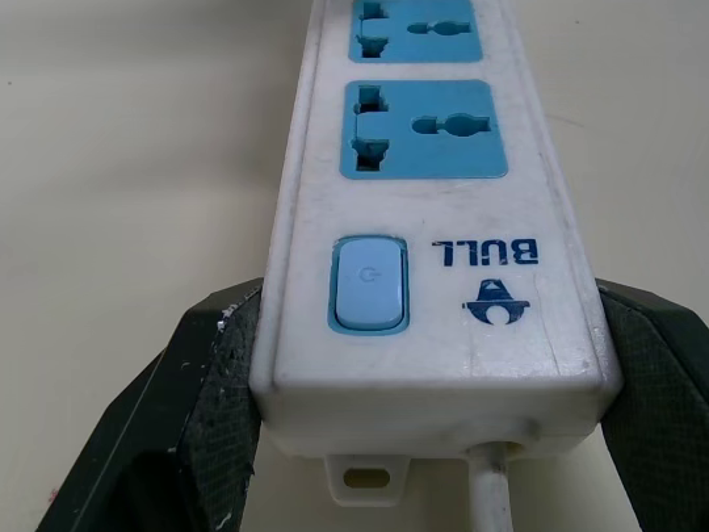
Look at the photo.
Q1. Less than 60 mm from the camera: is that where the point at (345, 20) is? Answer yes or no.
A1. No

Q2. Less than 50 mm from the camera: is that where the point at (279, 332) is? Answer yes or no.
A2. No

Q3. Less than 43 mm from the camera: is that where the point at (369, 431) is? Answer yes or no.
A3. No

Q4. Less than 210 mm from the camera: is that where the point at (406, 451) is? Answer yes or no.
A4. Yes

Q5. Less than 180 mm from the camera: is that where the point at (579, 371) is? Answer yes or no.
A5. Yes

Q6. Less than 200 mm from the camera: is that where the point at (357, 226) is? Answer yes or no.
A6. Yes

